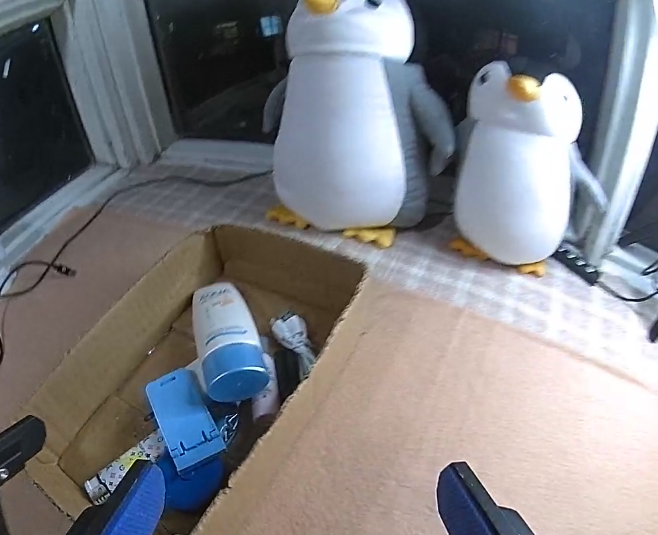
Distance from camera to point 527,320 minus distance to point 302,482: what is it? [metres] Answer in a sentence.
Behind point 302,482, at a greater camera distance, sits point 527,320, by 0.107 metres.
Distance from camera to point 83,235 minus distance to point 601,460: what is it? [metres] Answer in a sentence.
Behind point 601,460, at a greater camera distance, sits point 83,235, by 0.267 metres.
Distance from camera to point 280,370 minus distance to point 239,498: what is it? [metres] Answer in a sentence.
Behind point 239,498, at a greater camera distance, sits point 280,370, by 0.094 metres.
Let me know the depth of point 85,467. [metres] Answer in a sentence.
Seen from the camera, point 85,467 lies at a depth of 0.238 metres.
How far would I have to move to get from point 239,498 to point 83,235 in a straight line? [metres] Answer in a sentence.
Measured point to point, point 239,498 and point 83,235 are 0.461 metres apart.
